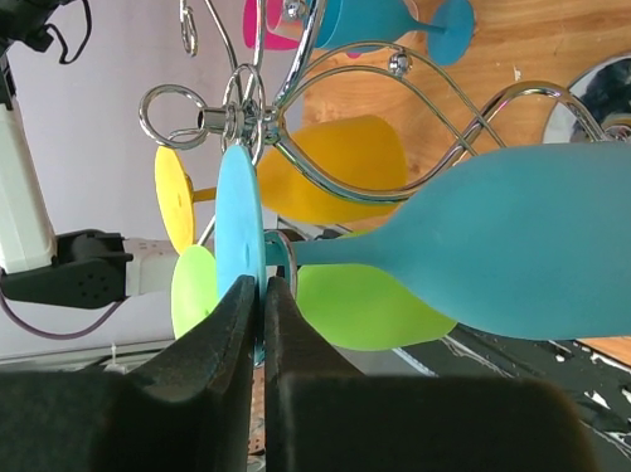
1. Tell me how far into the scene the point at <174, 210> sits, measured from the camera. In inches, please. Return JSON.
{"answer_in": 13.1}
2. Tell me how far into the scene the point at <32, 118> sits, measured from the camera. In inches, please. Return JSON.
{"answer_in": 30.2}
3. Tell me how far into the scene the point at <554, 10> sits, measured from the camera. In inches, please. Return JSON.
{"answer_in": 17.5}
